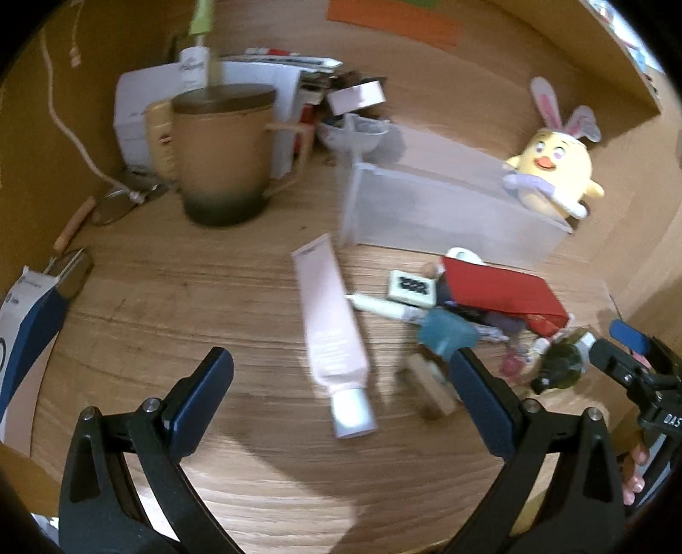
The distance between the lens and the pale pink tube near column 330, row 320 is 15.7 centimetres.
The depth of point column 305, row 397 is 13.4 centimetres.
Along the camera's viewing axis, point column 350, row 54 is 29.2 centimetres out.
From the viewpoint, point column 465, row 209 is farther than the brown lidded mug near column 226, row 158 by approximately 2.8 centimetres.
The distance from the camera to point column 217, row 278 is 17.8 centimetres.
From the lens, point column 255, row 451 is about 10.7 centimetres away.
